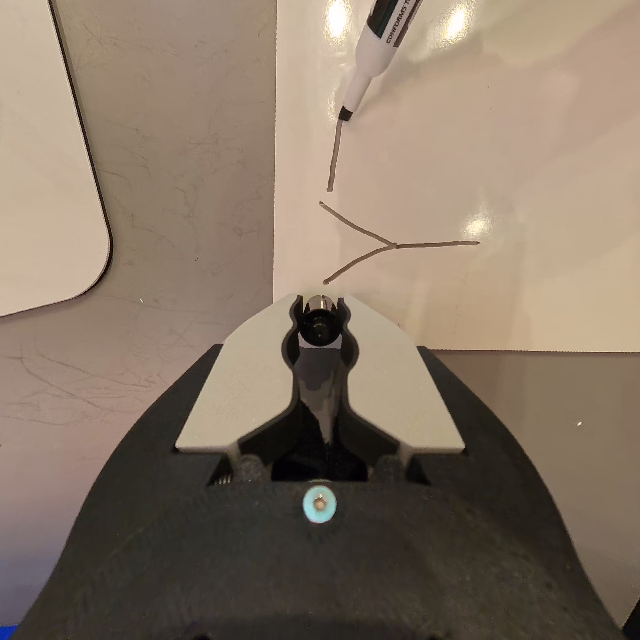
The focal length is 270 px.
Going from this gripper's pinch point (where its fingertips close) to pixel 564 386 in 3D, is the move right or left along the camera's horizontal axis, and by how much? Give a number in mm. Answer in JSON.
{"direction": "right", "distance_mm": 134}

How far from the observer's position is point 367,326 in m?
0.102

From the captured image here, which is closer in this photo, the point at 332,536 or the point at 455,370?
the point at 332,536

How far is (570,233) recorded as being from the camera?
149 mm

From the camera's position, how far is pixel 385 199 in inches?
5.83

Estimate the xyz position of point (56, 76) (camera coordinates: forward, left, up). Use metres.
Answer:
(0.145, 0.142, 0.131)

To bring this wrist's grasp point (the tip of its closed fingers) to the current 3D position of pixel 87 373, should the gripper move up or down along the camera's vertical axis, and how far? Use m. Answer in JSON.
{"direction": "down", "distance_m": 0.040}

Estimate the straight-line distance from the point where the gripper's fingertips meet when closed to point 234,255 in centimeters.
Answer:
5.4

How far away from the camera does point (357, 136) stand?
0.487 feet

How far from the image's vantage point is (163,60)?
0.148m

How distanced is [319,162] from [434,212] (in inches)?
2.71

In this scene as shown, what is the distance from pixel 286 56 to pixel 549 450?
261 millimetres

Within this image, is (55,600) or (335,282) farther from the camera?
(335,282)

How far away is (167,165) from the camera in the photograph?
0.485 ft

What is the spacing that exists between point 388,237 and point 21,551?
0.856 feet

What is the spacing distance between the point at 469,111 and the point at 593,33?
0.082 metres

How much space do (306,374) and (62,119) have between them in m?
0.190

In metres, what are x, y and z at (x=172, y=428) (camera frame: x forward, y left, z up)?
(0.066, 0.037, -0.027)

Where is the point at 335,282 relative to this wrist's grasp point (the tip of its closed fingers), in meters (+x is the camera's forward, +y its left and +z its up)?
(0.005, -0.008, 0.010)

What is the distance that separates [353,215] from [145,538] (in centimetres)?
14.8

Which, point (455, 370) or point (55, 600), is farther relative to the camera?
point (455, 370)

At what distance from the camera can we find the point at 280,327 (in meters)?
0.101

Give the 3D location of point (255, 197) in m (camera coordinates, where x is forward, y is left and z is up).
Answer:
(0.148, 0.036, 0.068)

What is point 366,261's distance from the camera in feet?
0.486

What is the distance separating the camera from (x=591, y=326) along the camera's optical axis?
0.148 m
